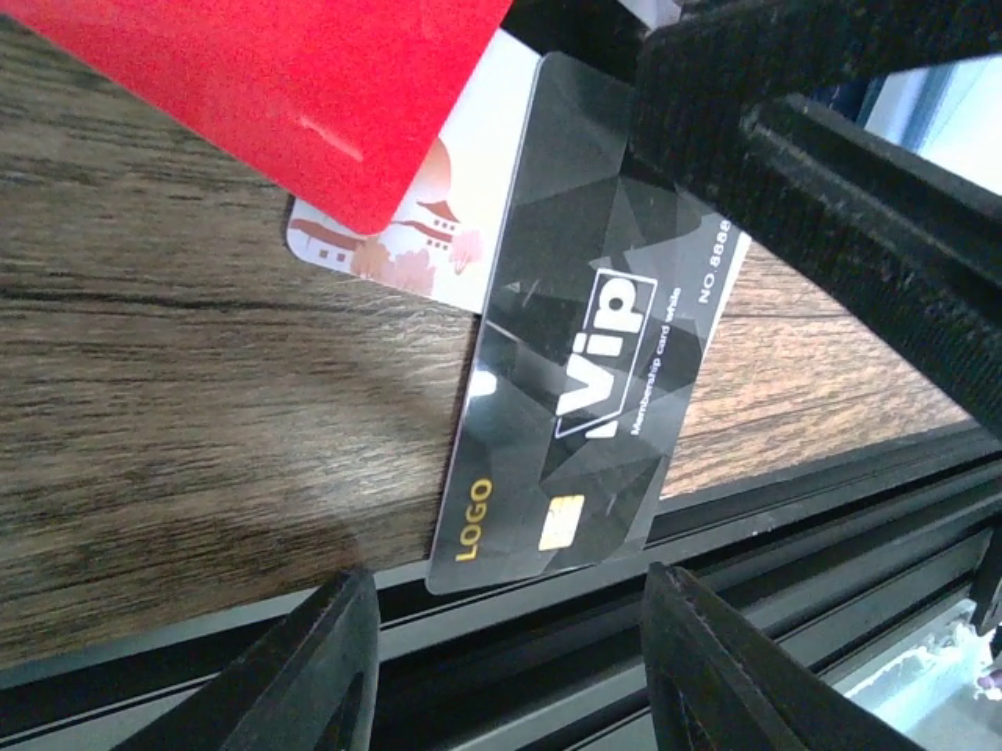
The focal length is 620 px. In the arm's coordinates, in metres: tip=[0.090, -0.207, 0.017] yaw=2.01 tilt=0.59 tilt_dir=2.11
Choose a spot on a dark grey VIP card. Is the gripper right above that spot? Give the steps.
Dark grey VIP card: pixel (611, 269)
Spot straight below the gripper: (465, 557)
Gap right in the image ≈ 0.028 m
Gap up in the image ≈ 0.046 m
Image right, in the arm's axes = (cos(yaw), sin(yaw)) = (cos(2.01), sin(2.01)) = (-0.425, 0.905)
Image up, in the arm's axes = (-sin(yaw), cos(yaw)) = (-0.905, -0.425)
Move = gap right * image right + gap up * image up = 0.028 * (-0.425, 0.905) + 0.046 * (-0.905, -0.425) = (-0.054, 0.006) m
Target = tip + move = (0.090, -0.207) + (-0.054, 0.006) = (0.036, -0.201) m
Distance to move = sqrt((-0.054)^2 + 0.006^2) = 0.054 m
Lined up (within 0.02 m)? 0.054 >= 0.02, so no
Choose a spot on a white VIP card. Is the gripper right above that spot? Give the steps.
White VIP card: pixel (436, 251)
Spot straight below the gripper: (465, 557)
Gap right in the image ≈ -0.004 m
Gap up in the image ≈ 0.053 m
Image right, in the arm's axes = (cos(yaw), sin(yaw)) = (cos(2.01), sin(2.01)) = (-0.425, 0.905)
Image up, in the arm's axes = (-sin(yaw), cos(yaw)) = (-0.905, -0.425)
Move = gap right * image right + gap up * image up = -0.004 * (-0.425, 0.905) + 0.053 * (-0.905, -0.425) = (-0.046, -0.026) m
Target = tip + move = (0.090, -0.207) + (-0.046, -0.026) = (0.044, -0.233) m
Distance to move = sqrt((-0.046)^2 + (-0.026)^2) = 0.053 m
Lined up (within 0.02 m)? 0.053 >= 0.02, so no
